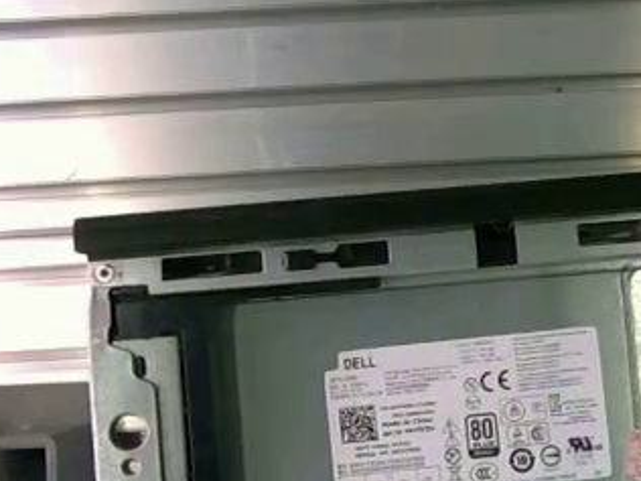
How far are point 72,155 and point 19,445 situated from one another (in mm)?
139

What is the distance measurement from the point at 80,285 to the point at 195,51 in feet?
0.41

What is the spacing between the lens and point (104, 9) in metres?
0.40

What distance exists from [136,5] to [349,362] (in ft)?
0.83

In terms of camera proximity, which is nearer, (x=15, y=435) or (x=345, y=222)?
(x=345, y=222)

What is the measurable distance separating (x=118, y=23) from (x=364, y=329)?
0.811 feet

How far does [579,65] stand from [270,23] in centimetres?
15.1

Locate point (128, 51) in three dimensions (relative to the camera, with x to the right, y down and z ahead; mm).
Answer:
(-91, -90, 401)

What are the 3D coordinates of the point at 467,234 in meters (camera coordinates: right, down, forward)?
(0.039, -0.002, 0.213)

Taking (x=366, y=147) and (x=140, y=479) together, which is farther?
(x=366, y=147)

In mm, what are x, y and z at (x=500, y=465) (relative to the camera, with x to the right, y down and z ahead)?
(50, 62, 215)

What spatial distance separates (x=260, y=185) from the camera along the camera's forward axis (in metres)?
0.39

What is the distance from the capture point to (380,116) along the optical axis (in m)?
0.39

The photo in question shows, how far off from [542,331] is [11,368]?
10.67 inches

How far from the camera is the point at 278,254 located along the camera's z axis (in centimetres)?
21.6

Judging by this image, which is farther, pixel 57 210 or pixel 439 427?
pixel 57 210

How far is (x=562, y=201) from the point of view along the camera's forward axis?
21.2cm

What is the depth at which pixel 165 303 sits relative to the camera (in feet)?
0.71

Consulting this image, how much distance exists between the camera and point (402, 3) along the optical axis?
0.40 m

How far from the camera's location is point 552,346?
218mm

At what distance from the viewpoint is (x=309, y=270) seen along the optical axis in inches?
8.46
